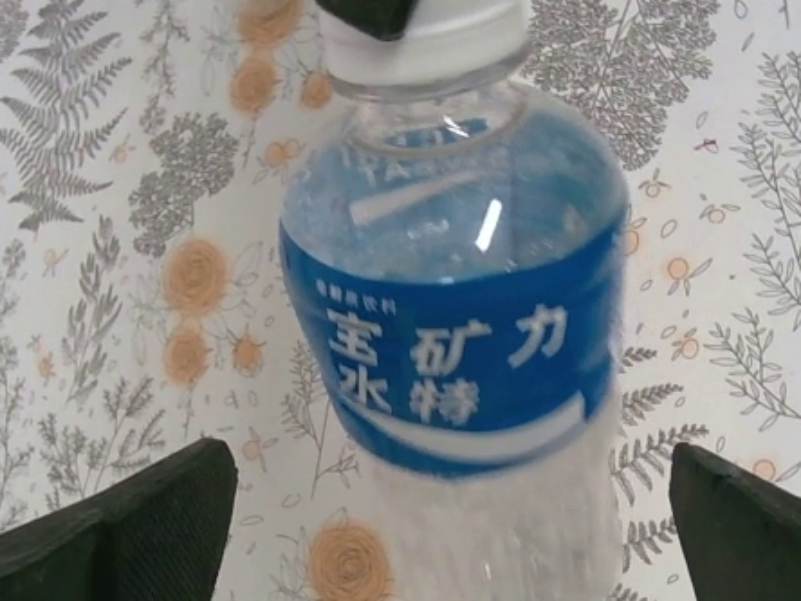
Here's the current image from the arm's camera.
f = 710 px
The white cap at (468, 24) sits 0.084 meters from the gripper's fingertips.
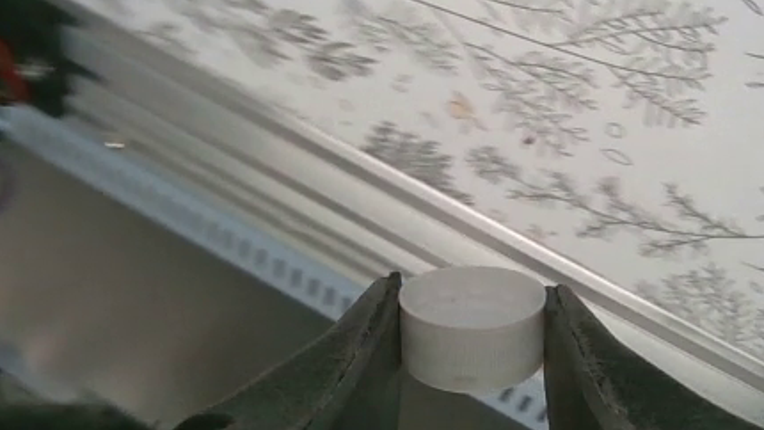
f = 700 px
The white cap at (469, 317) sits 0.011 meters from the gripper's fingertips.
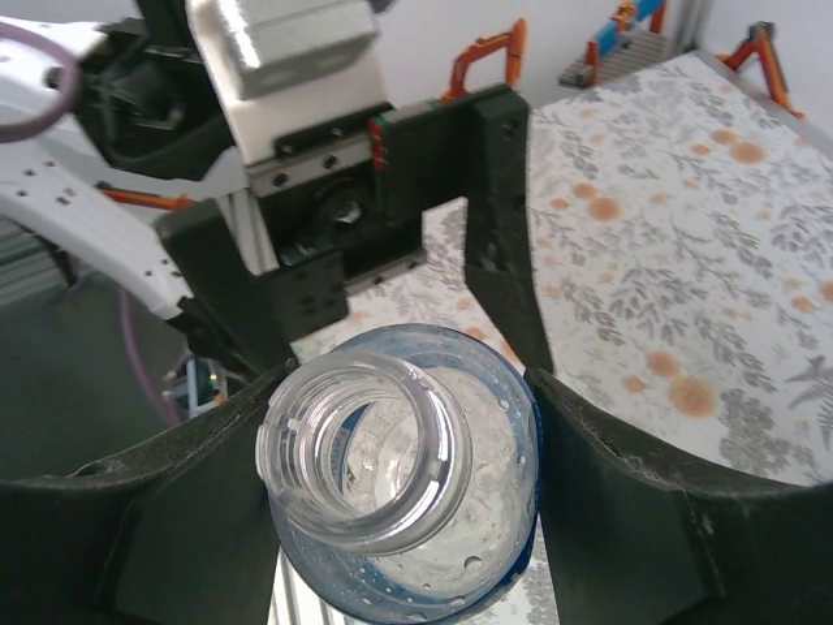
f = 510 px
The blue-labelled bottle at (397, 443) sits 0.048 meters from the gripper's fingertips.
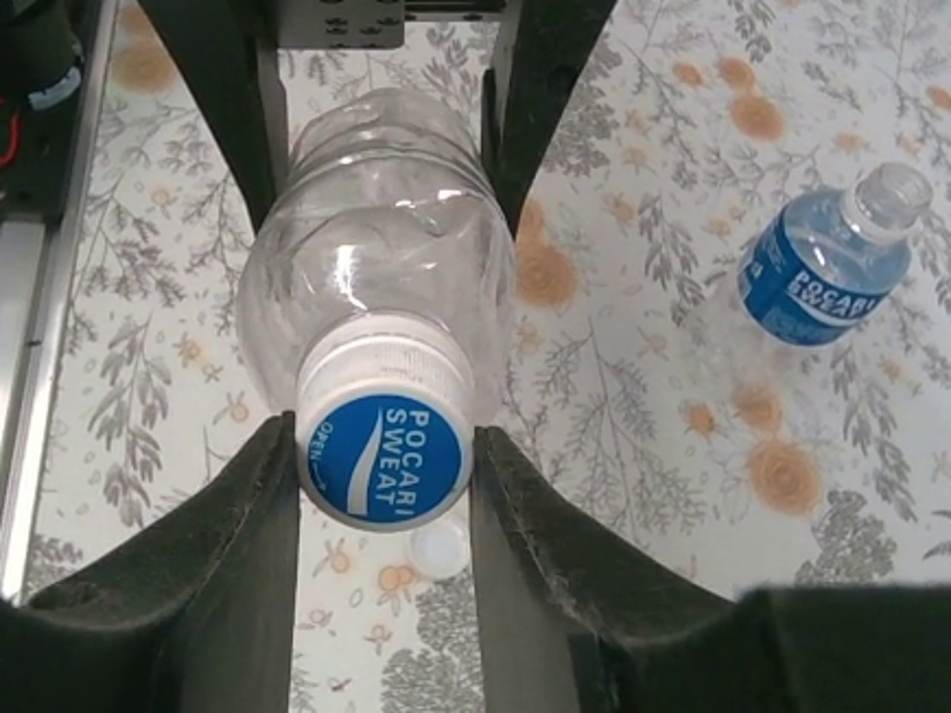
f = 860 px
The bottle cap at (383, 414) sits 0.017 meters from the gripper's fingertips.
